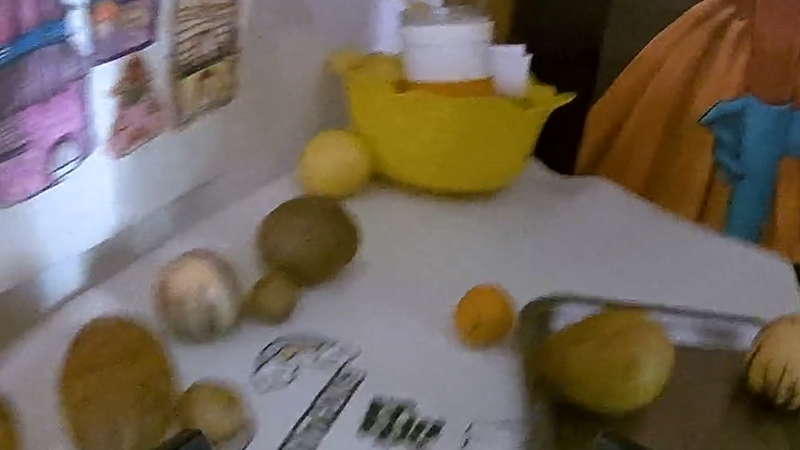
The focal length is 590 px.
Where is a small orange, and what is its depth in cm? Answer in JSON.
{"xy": [483, 315], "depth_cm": 32.8}
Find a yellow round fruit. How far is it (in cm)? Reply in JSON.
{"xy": [334, 162], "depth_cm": 47.0}
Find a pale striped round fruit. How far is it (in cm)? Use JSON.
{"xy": [787, 360], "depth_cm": 28.5}
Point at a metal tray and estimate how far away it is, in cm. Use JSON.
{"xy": [714, 426], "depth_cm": 29.3}
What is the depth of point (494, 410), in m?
0.29
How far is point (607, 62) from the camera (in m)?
0.75
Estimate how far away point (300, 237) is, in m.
0.35
